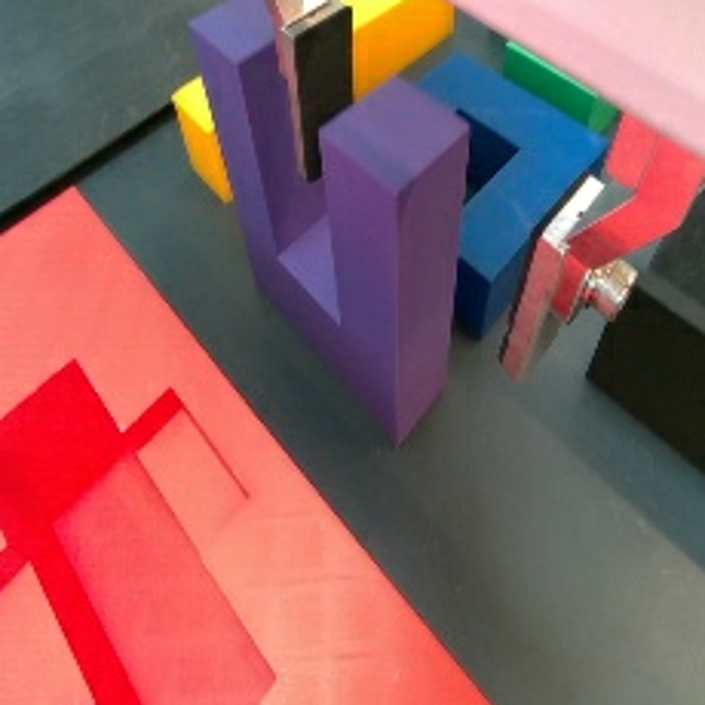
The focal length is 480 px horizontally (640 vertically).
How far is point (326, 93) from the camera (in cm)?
14.8
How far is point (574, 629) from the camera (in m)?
0.164
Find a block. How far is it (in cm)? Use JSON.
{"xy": [528, 72], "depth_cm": 28.5}
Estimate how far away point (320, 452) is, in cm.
19.8
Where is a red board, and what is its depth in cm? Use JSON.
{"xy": [341, 645], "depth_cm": 11.4}
